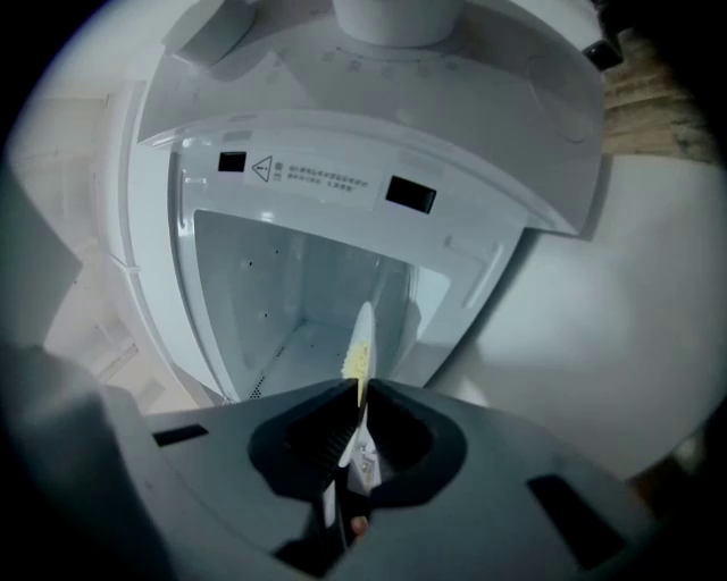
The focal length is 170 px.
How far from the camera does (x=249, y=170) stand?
0.070m

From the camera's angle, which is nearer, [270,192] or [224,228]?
[270,192]

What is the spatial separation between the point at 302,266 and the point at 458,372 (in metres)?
0.325

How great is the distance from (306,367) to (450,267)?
31.7cm

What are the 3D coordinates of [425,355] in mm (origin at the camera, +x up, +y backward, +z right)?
(-46, -114, 44)

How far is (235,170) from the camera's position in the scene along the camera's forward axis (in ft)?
0.230

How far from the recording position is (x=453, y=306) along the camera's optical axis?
0.092m

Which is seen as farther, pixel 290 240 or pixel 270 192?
pixel 290 240

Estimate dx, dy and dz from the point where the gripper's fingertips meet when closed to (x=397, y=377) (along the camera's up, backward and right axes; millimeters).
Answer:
(-21, -30, 36)

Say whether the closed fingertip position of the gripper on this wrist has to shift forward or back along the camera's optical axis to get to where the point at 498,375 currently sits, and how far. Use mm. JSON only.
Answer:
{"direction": "back", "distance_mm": 28}

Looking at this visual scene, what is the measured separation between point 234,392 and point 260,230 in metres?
0.220

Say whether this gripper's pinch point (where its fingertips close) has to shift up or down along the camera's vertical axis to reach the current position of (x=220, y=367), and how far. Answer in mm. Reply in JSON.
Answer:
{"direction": "down", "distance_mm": 37}

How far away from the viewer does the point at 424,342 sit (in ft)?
0.355

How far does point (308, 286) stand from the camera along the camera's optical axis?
371 mm

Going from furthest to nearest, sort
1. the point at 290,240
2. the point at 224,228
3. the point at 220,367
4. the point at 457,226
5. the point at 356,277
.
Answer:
the point at 356,277
the point at 290,240
the point at 220,367
the point at 224,228
the point at 457,226

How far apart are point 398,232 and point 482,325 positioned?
8.4cm

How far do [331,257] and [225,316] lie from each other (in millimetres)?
222

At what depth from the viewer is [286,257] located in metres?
0.292

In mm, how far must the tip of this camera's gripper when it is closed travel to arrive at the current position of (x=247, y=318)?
176

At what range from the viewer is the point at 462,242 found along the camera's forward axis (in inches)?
2.92

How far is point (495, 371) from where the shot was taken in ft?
0.265

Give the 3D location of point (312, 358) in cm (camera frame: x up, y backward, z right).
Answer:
(-13.7, -33.0, -10.3)

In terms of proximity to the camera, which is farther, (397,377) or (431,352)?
(397,377)

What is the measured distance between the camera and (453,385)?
0.114 m

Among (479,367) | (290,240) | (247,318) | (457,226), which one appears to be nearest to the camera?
(457,226)

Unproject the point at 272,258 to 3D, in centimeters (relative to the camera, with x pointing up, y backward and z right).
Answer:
(5.0, -24.1, -13.9)

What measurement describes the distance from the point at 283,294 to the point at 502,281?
332 millimetres
